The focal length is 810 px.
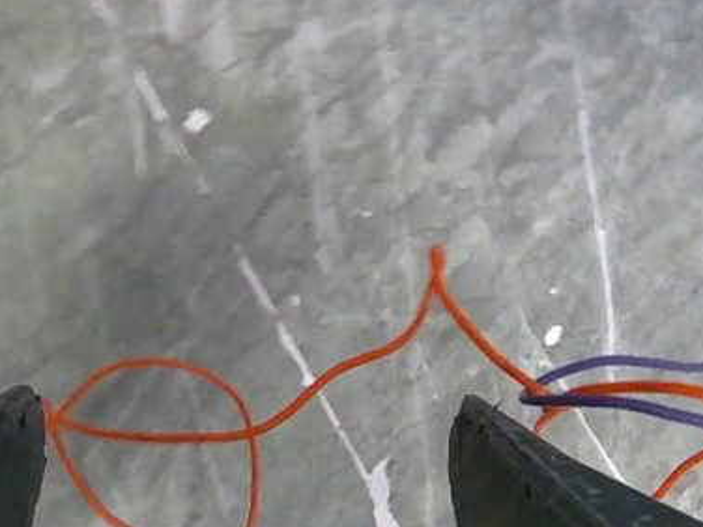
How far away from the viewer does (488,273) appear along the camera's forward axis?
0.912 ft

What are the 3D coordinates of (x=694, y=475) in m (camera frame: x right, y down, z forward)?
(0.130, 0.081, 0.313)

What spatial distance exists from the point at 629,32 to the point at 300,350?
17.1 cm

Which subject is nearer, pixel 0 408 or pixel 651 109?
pixel 0 408

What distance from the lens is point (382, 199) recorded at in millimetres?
262

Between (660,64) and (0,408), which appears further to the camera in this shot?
(660,64)

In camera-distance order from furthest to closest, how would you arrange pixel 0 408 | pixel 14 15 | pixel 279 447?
pixel 279 447 → pixel 14 15 → pixel 0 408

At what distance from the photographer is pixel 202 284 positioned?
9.31 inches

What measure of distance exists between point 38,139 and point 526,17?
0.556 ft

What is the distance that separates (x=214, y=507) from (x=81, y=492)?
0.039 metres

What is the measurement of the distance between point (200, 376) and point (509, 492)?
142 millimetres

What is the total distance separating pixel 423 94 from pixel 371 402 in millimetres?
102

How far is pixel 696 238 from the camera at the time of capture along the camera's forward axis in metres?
0.317

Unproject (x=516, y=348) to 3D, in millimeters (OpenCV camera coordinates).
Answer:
(56, 30, 282)

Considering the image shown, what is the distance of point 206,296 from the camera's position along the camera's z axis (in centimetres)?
23.7

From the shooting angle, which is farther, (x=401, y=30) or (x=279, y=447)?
(x=401, y=30)

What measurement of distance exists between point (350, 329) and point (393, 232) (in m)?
0.035

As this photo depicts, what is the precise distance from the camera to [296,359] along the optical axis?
24.8 cm

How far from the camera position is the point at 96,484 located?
0.220 meters

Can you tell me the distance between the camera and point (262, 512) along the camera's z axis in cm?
24.1

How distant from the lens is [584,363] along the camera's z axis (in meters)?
0.294

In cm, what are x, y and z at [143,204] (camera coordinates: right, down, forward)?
(-6.0, -1.7, 23.0)

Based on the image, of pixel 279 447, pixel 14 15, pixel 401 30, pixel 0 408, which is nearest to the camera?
pixel 0 408
